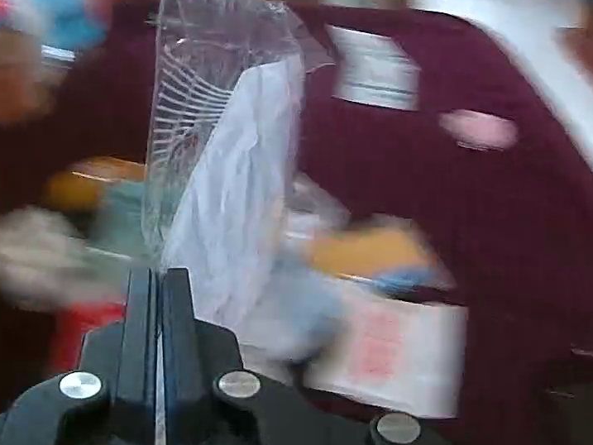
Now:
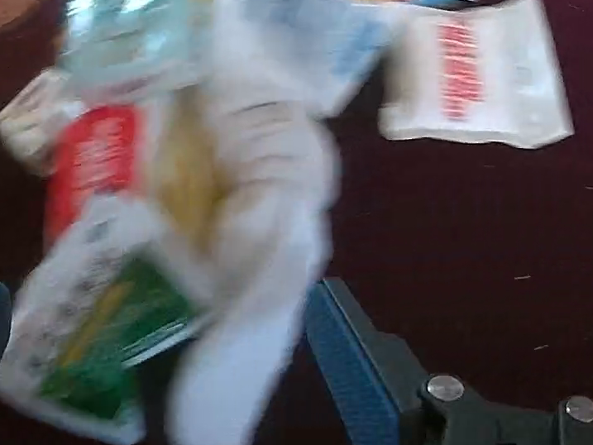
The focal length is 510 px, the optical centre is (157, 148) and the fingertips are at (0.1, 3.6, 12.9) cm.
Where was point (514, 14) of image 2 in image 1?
[435, 316]
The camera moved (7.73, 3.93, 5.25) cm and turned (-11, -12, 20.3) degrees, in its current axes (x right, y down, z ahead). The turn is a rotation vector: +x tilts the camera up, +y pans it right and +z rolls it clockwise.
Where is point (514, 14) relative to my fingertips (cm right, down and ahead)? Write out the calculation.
Same point in image 1: (435, 316)
Lens distortion: too large to triangulate
Depth by eye ≈ 18.1 cm
Right of the camera ≈ 16.0 cm
Down from the camera ≈ -6.0 cm
Offset = (right, down, depth) - fingertips = (16.0, -6.0, 18.1) - (0.1, 3.6, 12.9) = (15.9, -9.6, 5.2) cm
Between the fingers? no
